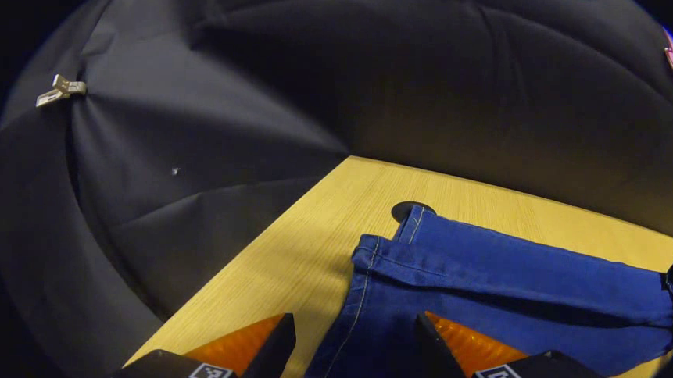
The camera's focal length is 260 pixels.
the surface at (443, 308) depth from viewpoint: 18.4 centimeters
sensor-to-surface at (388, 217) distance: 30.9 centimeters
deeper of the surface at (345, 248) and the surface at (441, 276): the surface at (345, 248)
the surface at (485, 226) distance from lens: 28.6 centimeters
